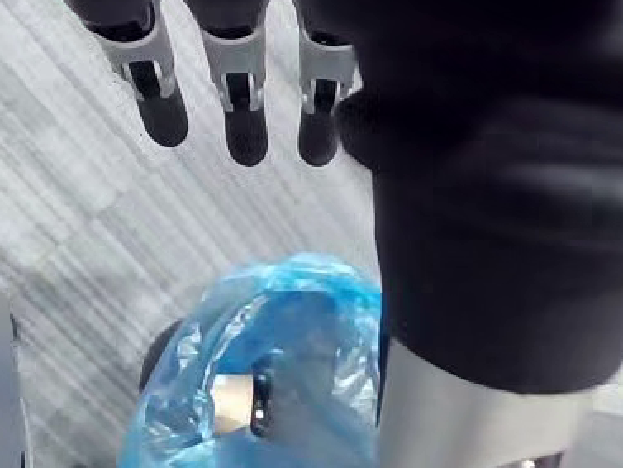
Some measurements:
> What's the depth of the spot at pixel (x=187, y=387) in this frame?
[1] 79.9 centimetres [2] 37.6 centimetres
2
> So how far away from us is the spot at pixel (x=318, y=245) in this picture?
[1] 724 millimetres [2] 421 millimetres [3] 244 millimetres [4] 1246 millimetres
1
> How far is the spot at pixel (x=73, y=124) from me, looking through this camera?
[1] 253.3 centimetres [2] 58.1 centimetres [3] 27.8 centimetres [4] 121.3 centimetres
2
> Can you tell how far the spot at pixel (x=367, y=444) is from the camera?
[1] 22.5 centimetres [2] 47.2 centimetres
2
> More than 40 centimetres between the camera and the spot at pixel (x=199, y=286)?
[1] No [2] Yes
2
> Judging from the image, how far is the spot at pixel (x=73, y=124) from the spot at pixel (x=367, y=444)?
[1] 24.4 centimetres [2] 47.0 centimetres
2
